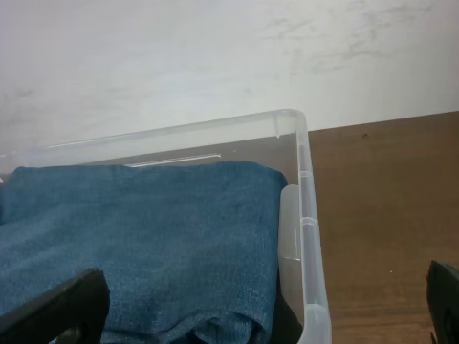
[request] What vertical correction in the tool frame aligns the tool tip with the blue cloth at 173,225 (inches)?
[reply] down: 2.9
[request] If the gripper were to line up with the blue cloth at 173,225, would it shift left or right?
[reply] left
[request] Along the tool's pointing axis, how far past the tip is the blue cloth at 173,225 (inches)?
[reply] 5.3
